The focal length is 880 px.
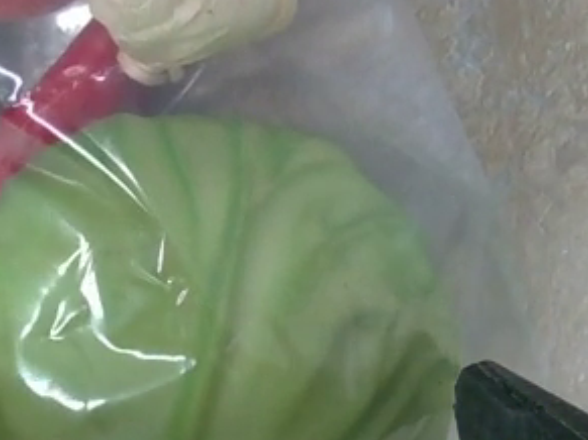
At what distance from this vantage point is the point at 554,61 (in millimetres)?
190

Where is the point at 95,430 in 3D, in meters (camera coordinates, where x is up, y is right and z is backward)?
(-0.032, -0.031, -0.130)

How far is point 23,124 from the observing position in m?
0.19

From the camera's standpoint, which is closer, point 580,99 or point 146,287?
point 146,287

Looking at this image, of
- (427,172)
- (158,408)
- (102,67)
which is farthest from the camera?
(427,172)

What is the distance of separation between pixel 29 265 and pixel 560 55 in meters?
0.12

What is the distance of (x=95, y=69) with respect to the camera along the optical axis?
0.18 metres

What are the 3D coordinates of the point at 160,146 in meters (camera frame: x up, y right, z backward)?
(0.012, -0.022, -0.142)

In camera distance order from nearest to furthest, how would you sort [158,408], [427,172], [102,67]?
[158,408], [102,67], [427,172]

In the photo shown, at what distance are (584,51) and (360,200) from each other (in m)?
0.07

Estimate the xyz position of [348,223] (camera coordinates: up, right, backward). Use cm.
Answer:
(-0.1, 0.9, -14.5)

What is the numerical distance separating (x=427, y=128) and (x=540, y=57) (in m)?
0.03

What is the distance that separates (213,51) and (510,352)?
9.7cm

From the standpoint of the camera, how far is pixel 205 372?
13.1cm

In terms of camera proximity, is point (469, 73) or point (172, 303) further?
point (469, 73)

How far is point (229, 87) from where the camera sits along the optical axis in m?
0.20

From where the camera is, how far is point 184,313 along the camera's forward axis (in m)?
0.13

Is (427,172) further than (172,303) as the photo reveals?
Yes

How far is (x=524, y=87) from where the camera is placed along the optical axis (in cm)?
19.2

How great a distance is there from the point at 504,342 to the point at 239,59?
8.8cm

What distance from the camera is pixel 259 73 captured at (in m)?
0.20

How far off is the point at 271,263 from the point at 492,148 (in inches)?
3.08

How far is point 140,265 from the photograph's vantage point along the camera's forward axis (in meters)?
0.13
